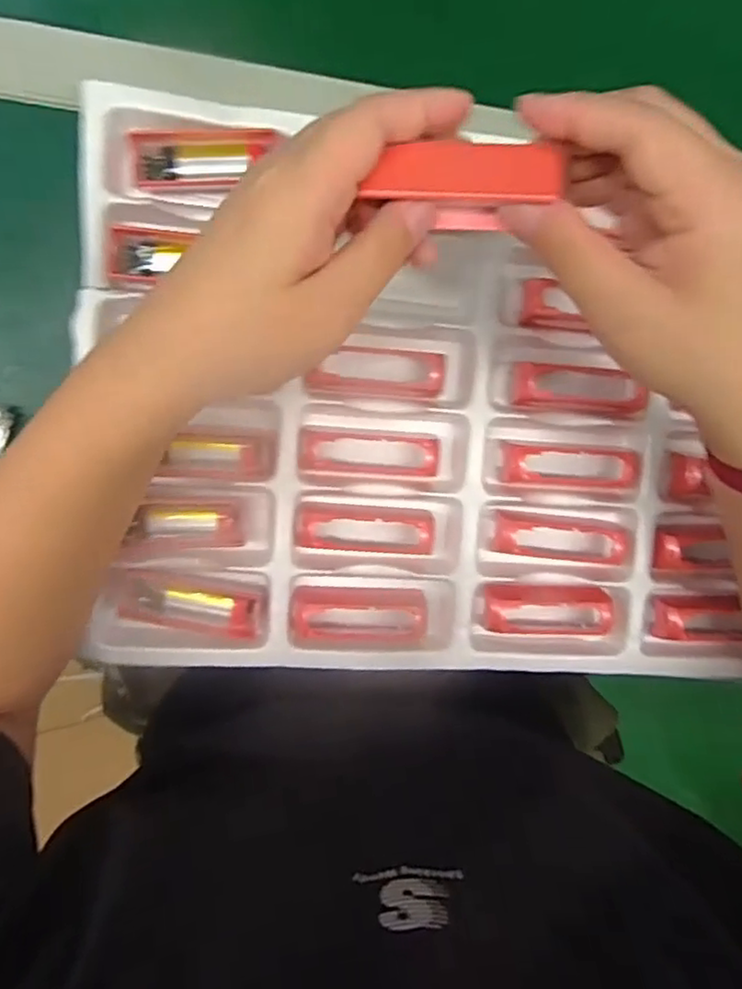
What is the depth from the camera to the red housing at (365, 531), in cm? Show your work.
Edge pixels: (295, 524), (435, 533)
Physical size across the line of sight ≈ 8.4 cm
Apparent size = √((435 − 295)² + (533 − 524)²) = 140 px
Focal length ≈ 650 px
Depth = focal length × physical size / apparent size = 650 × 8.4 / 140 = 39.0 cm
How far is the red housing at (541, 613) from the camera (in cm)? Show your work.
Edge pixels: (482, 610), (615, 614)
Physical size across the line of sight ≈ 8.2 cm
Apparent size = √((615 − 482)² + (614 − 610)²) = 133 px
Depth = focal length × physical size / apparent size = 650 × 8.2 / 133 = 40.1 cm
